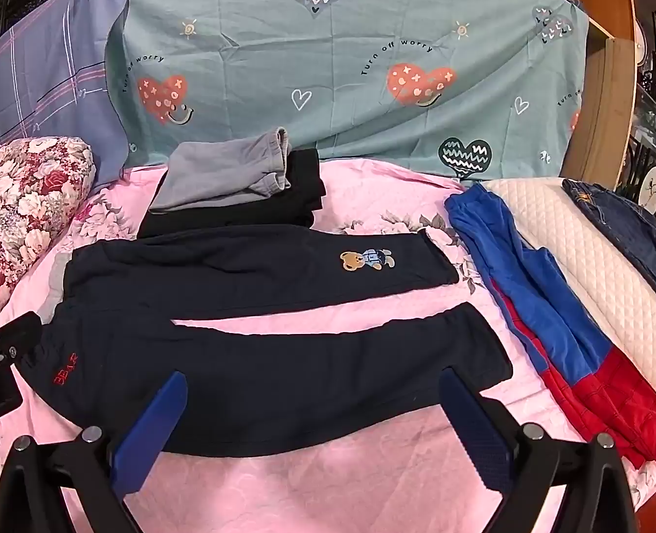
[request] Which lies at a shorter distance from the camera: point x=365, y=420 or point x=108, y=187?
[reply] Point x=365, y=420
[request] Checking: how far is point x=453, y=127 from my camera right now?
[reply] 0.631 metres
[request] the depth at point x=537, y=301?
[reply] 0.402 metres
